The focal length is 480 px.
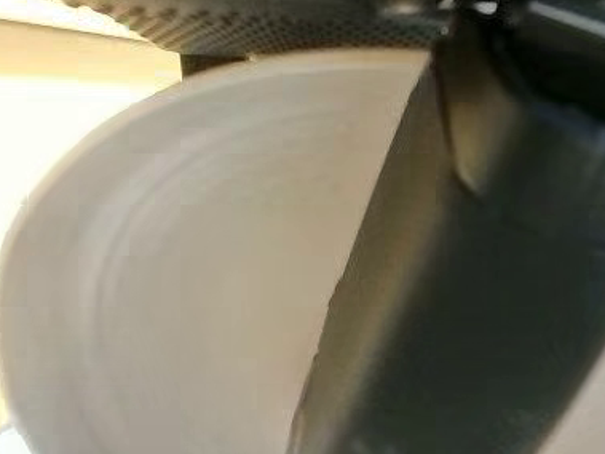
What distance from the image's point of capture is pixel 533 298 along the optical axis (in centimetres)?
6.0

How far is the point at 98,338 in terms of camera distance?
158 millimetres

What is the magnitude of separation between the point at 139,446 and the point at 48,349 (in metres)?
0.047

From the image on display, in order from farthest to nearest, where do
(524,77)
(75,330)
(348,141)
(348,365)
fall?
(75,330), (348,141), (348,365), (524,77)

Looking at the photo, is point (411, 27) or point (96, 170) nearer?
point (411, 27)

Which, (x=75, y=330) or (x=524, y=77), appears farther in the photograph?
(x=75, y=330)

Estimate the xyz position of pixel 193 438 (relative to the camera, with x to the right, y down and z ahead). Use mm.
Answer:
(-36, 72, 175)

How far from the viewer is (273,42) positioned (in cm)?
7.3

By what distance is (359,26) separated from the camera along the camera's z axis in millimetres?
64

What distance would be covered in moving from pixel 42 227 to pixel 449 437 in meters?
0.106

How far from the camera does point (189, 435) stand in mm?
175

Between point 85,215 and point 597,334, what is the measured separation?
11.7cm

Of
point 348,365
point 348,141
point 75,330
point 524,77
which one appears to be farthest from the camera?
point 75,330

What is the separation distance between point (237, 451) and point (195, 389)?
27 mm

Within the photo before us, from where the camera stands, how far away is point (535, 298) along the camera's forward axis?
6.0 centimetres

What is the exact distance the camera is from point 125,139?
0.110m

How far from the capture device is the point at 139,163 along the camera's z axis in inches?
4.65

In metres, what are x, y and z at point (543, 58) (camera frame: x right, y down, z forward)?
(0.028, -0.020, 0.053)

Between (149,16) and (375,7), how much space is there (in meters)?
0.031

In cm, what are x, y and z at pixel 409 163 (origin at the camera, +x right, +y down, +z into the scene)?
(1.5, -0.8, 6.4)

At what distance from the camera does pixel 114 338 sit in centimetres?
16.0
